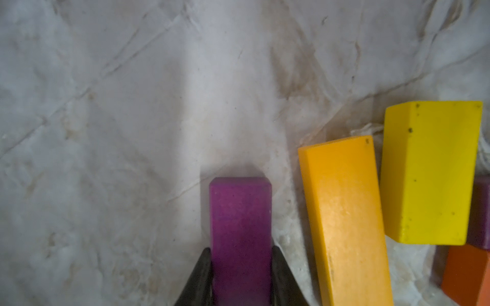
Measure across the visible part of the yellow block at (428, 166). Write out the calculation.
Actual span: about 6.0 cm
Opposite edges: (423, 243), (434, 101)
Apparent span = sqrt((434 - 423)^2 + (243 - 101)^2) = 142 px
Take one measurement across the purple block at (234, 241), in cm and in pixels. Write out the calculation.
Actual span: about 2.9 cm
Opposite edges: (211, 241), (271, 241)
Apparent span = 271 - 211 = 60 px
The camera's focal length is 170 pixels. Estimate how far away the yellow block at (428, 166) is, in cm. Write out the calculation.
Distance from the camera = focal length * actual span / apparent span = 170 * 6.0 / 142 = 7.2 cm
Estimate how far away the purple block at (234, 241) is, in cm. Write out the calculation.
Distance from the camera = focal length * actual span / apparent span = 170 * 2.9 / 60 = 8.2 cm
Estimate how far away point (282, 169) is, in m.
0.092
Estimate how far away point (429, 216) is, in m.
0.078
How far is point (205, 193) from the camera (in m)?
0.094
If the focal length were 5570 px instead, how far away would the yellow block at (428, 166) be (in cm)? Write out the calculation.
Distance from the camera = focal length * actual span / apparent span = 5570 * 6.0 / 142 = 235.4 cm
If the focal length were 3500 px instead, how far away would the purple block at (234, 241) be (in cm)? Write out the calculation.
Distance from the camera = focal length * actual span / apparent span = 3500 * 2.9 / 60 = 169.2 cm
